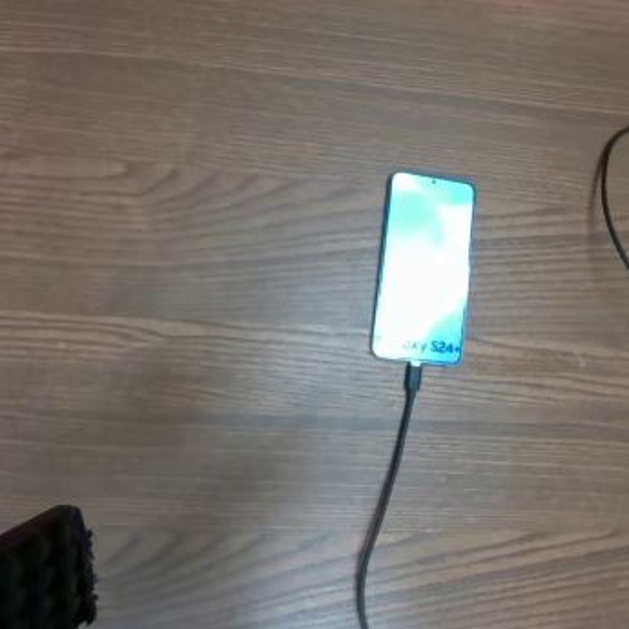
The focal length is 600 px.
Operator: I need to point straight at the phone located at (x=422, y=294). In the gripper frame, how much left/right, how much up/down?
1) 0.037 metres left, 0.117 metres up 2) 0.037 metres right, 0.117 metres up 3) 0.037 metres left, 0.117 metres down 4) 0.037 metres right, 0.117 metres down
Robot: 4) 0.037 metres right, 0.117 metres down
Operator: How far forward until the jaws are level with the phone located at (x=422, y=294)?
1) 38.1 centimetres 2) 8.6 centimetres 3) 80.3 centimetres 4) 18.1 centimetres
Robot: 1) 38.1 centimetres
